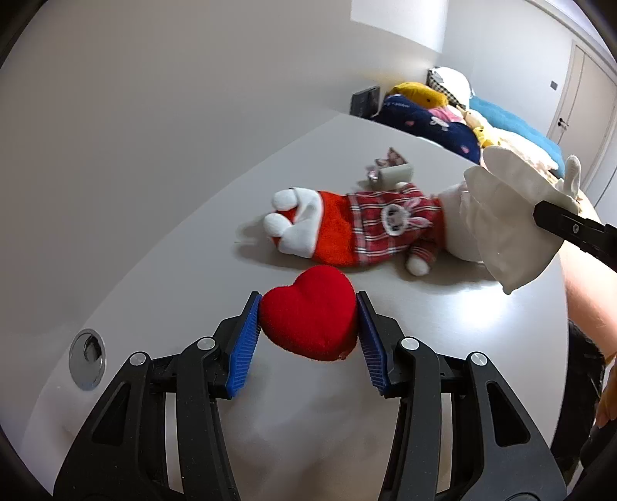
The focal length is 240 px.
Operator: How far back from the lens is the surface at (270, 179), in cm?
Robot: about 30.0 centimeters
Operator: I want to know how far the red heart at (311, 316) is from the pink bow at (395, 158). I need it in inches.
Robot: about 10.8 inches
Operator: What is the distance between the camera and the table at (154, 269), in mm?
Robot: about 209 millimeters
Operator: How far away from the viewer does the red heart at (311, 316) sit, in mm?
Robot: about 101 millimeters
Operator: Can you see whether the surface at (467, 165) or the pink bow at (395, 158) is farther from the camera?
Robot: the surface at (467, 165)
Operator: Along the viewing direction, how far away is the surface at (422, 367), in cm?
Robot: about 6.3 centimeters
